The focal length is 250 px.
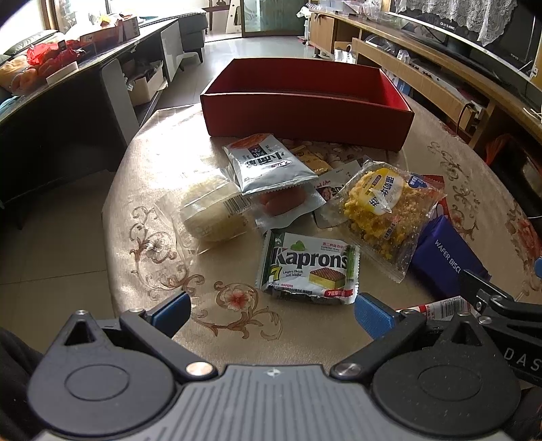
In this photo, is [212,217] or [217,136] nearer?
[212,217]

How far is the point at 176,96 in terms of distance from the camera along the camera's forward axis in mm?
1012

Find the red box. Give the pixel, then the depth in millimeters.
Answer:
(305,109), 279 millimeters

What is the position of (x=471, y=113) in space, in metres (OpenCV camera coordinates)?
(0.429, -0.268, 0.372)

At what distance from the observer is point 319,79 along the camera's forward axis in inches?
15.12

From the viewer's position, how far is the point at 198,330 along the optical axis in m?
0.185

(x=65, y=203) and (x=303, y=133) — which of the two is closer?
(x=303, y=133)

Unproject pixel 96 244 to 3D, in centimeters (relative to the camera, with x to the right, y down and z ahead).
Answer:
(-45.0, 1.9, 52.3)

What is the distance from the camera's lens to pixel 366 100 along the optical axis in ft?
1.301

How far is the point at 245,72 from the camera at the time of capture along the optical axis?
1.257 ft

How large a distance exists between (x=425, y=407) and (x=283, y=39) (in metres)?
2.595

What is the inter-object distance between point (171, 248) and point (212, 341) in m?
0.098

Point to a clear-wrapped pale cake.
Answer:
(210,214)

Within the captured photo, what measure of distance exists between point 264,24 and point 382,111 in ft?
8.511

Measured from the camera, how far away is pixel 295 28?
1.950 meters

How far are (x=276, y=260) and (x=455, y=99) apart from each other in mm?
571

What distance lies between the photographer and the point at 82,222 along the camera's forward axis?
0.554m

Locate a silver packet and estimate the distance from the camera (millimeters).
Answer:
[268, 163], 239 millimeters

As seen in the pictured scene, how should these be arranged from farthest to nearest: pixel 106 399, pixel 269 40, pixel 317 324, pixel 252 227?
1. pixel 269 40
2. pixel 252 227
3. pixel 317 324
4. pixel 106 399

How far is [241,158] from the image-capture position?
10.25 inches
